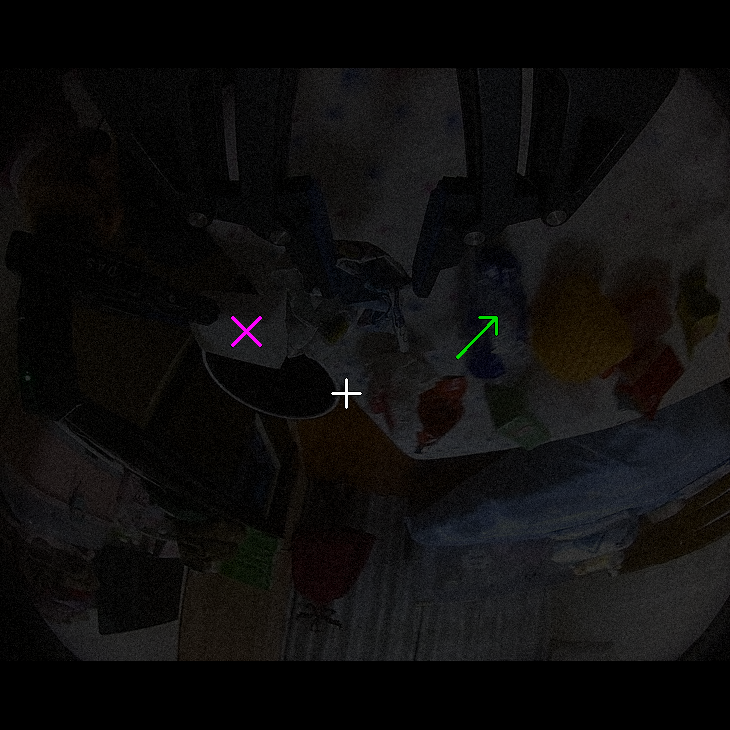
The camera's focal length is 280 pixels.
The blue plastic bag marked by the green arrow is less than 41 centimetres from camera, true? yes
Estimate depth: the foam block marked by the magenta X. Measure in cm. 17.6 centimetres
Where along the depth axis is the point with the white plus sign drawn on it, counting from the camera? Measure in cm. 122.1 centimetres
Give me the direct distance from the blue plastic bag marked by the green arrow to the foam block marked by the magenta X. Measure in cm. 16.7 centimetres
